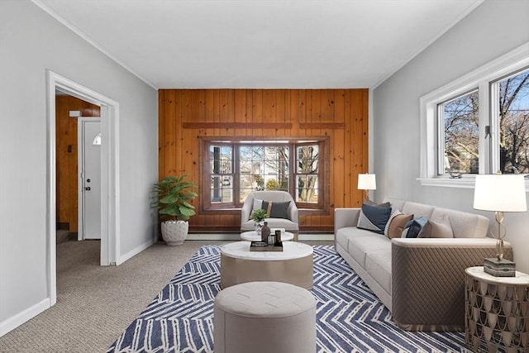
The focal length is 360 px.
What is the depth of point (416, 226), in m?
3.066
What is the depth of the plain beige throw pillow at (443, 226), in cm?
293.0
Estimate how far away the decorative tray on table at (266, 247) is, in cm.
356.8
